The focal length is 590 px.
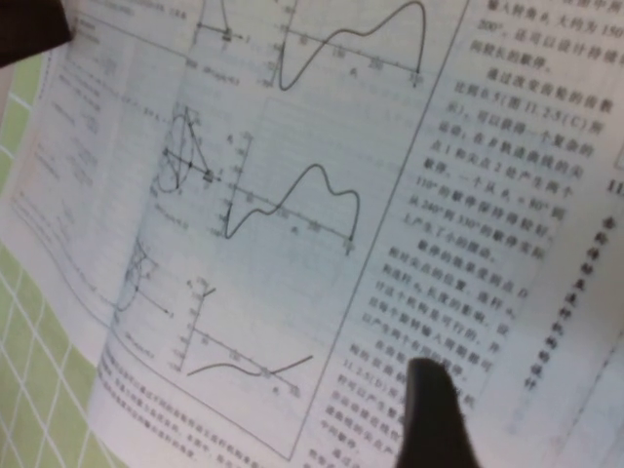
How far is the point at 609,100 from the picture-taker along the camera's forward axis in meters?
0.136

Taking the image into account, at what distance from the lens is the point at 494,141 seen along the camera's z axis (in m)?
0.153

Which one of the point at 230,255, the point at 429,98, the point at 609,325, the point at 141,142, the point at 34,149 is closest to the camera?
the point at 609,325

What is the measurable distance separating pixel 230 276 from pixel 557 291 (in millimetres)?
111

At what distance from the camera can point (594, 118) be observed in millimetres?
138

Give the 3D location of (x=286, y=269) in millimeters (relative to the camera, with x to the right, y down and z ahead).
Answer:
(-8, 7, 193)

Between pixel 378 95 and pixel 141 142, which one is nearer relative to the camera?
pixel 378 95

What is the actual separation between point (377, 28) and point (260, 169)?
0.193 ft

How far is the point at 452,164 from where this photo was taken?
6.26 inches

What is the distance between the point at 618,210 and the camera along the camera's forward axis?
13.4 cm

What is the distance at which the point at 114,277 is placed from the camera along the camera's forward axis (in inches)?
10.70

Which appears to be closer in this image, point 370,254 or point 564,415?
point 564,415

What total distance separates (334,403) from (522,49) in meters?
0.112

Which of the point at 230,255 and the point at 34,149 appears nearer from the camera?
the point at 230,255

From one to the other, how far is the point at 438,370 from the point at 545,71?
82 millimetres

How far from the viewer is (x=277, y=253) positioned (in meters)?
0.196

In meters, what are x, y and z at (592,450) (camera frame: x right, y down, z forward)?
(0.064, 0.046, 0.136)

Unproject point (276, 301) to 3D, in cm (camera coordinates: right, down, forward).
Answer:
(-1.1, 1.8, 19.6)

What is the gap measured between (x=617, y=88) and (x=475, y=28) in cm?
4.1

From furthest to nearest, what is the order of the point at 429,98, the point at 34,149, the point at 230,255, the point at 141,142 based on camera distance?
the point at 34,149, the point at 141,142, the point at 230,255, the point at 429,98

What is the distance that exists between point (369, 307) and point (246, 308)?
0.050 metres

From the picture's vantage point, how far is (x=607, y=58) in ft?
0.455

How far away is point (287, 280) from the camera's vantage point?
19.3 centimetres
